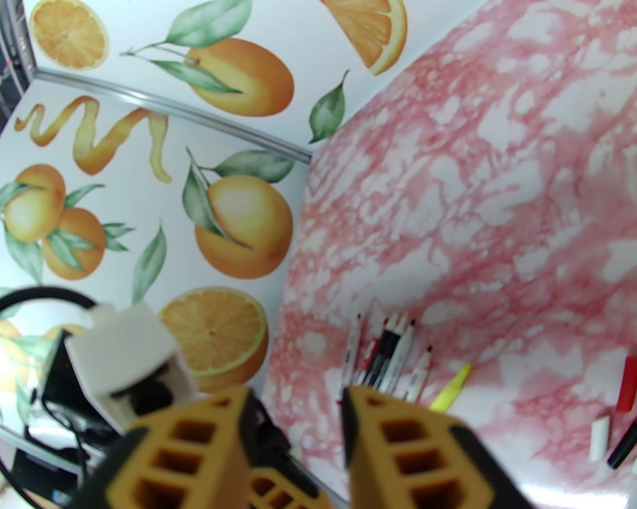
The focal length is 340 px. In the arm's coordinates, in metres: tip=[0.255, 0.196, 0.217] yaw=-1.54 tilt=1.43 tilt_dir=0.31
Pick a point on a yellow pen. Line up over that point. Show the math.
Yellow pen: pixel (452, 389)
Where the gripper would land: (561, 397)
Offset right in the image ≈ -0.097 m
Offset up in the image ≈ 0.054 m
Image right, in the arm's axes = (cos(yaw), sin(yaw)) = (cos(-1.54), sin(-1.54)) = (0.031, -1.000)
Image up, in the arm's axes = (-sin(yaw), cos(yaw)) = (1.000, 0.031)
Move = offset right × image right + offset up × image up = -0.097 × (0.031, -1.000) + 0.054 × (1.000, 0.031) = (0.051, 0.099) m
Goal = tip + move = (0.255, 0.196) + (0.051, 0.099) = (0.306, 0.295) m
Distance to move = √(0.051² + 0.099²) = 0.111 m
Lined up before the move (within 0.02 m)? 0.111 ≥ 0.02, so no
